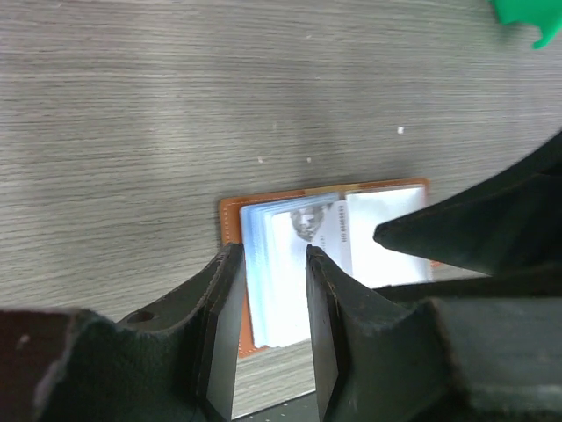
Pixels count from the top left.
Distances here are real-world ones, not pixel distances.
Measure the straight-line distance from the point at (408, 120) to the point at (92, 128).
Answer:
212 millimeters
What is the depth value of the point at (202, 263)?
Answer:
210 millimeters or so.
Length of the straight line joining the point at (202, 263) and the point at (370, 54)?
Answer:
It comes to 181 millimeters.
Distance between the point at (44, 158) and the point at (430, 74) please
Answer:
263 millimeters
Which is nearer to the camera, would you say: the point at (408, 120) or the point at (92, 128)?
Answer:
The point at (92, 128), I think.
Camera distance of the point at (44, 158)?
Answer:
Depth: 171 millimeters.
